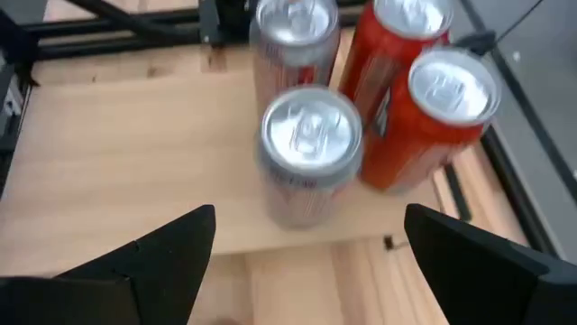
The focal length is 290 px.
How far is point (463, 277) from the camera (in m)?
0.076
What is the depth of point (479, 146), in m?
0.469
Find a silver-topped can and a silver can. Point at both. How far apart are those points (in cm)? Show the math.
Silver-topped can: pixel (439, 105), depth ≈ 18.0 cm
Silver can: pixel (311, 127), depth ≈ 17.0 cm
Gap across the image ≈ 8.2 cm
Depth gap = 18.0 - 17.0 = 1.0 cm
Straight-line distance = √(gap across the image² + depth gap²) = √(8.2² + 1.0²) = 8.3 cm
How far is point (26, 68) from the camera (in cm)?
49.7
